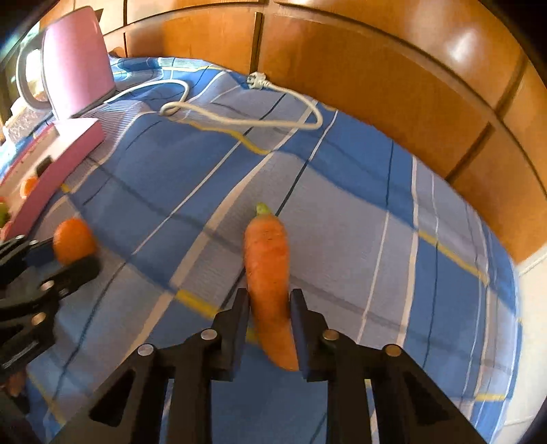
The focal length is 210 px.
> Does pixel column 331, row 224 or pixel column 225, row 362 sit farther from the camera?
Pixel column 331, row 224 lies farther out.
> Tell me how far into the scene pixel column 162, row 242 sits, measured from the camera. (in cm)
It's 14.2 cm away.
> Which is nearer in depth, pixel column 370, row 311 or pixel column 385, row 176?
Going with pixel column 370, row 311.
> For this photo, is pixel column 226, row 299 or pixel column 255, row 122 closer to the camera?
Looks like pixel column 226, row 299.
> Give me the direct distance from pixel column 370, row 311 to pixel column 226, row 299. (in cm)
That's roughly 10.5 cm.
